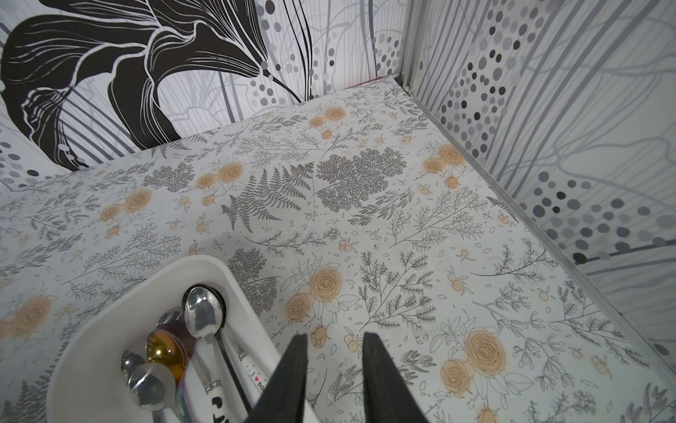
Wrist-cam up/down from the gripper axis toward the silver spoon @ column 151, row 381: Down
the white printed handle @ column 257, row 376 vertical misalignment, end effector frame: 16 centimeters down
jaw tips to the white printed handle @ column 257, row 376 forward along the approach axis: 8 centimeters
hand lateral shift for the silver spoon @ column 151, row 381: 18 centimeters to the left
